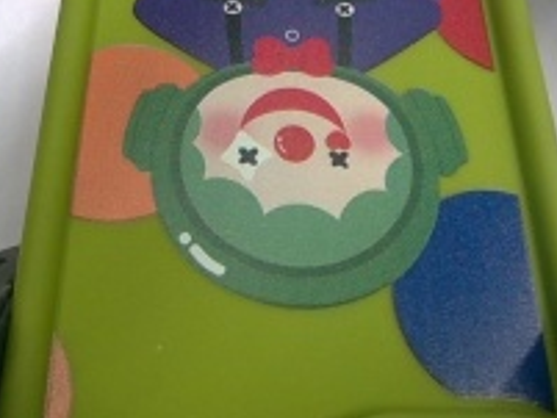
Prompt: dist the point at (x=480, y=37) to the case seen at (x=300, y=267)? Tell me briefly.
Response: Just about 43 mm.

Prompt: Taking depth into account, what's the distance between the point at (x=458, y=372) and the point at (x=292, y=145)? Tell me briefly.
Response: Estimated: 34 mm.

Prompt: So how far is the point at (x=275, y=336) from the point at (x=54, y=339)? Tell me briefly.
Response: ~25 mm

Prompt: Give me the direct distance from the point at (x=139, y=89) to the point at (x=417, y=203). Tell me briefly.
Response: About 39 mm, straight-line.

Prompt: What's the distance from my viewpoint to the case seen at (x=300, y=267)? Tell me briefly.
Response: About 72 mm.

